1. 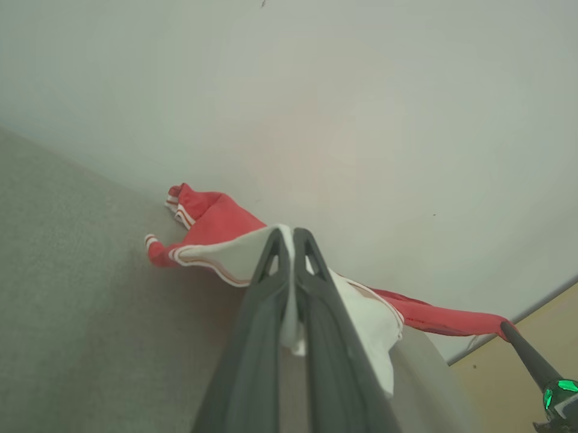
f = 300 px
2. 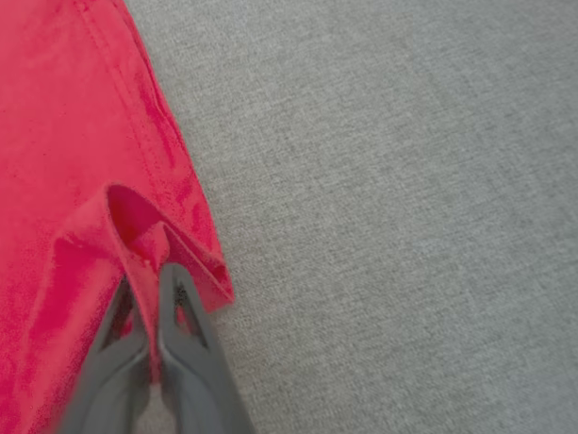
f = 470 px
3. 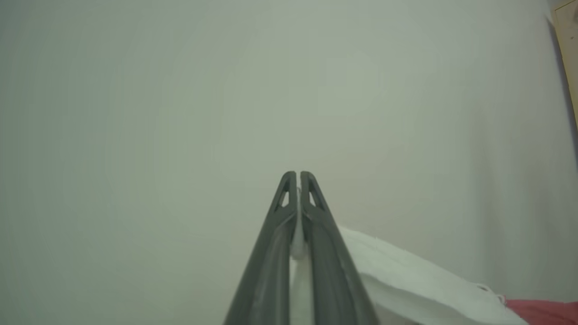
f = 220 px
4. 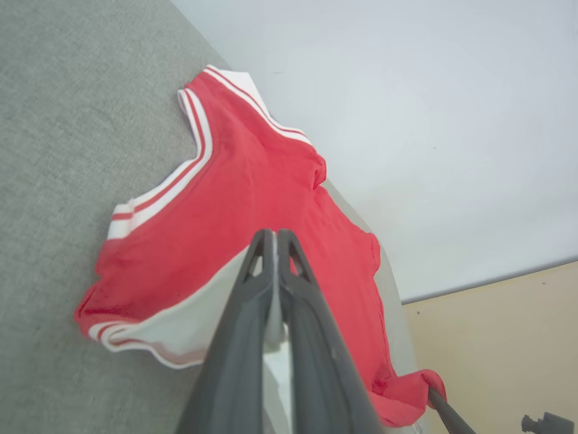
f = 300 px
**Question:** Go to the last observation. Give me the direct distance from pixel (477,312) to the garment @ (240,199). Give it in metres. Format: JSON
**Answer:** {"estimate_m": 1.32}

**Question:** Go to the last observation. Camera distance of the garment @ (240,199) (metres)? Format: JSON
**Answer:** {"estimate_m": 0.25}

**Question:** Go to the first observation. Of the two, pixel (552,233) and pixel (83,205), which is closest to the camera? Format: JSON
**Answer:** {"estimate": "pixel (83,205)"}

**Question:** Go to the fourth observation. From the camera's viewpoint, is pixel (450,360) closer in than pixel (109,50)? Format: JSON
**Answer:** {"estimate": false}

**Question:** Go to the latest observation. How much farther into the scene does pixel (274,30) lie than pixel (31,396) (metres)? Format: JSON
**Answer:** {"estimate_m": 0.40}

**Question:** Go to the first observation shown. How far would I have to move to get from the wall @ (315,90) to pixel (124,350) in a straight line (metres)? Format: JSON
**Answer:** {"estimate_m": 0.43}

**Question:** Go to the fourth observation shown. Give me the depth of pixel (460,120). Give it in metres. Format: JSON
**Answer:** {"estimate_m": 0.68}

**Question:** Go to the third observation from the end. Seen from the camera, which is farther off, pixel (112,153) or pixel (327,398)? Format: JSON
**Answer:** {"estimate": "pixel (112,153)"}

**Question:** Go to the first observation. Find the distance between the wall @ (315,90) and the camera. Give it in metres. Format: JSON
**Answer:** {"estimate_m": 0.46}

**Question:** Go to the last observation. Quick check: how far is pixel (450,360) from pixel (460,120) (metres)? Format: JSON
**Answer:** {"estimate_m": 0.92}

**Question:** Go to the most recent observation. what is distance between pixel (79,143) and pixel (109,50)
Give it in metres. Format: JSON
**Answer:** {"estimate_m": 0.10}

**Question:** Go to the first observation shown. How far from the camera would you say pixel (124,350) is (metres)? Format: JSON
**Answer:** {"estimate_m": 0.17}

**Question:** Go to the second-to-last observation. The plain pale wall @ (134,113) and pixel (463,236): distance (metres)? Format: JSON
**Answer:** {"estimate_m": 0.81}

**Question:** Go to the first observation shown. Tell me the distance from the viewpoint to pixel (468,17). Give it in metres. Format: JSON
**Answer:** {"estimate_m": 0.45}

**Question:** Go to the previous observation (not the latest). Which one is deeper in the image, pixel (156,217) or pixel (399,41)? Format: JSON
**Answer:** {"estimate": "pixel (399,41)"}

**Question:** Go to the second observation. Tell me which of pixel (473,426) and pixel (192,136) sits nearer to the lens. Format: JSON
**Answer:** {"estimate": "pixel (473,426)"}

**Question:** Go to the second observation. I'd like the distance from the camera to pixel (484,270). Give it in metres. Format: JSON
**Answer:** {"estimate_m": 0.17}

